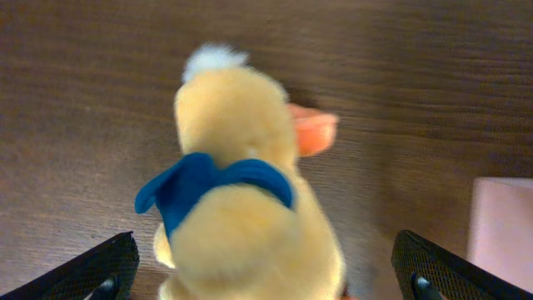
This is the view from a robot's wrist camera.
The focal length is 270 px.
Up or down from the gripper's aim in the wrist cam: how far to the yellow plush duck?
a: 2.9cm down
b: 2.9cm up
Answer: b
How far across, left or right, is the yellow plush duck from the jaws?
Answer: 0.4cm left.
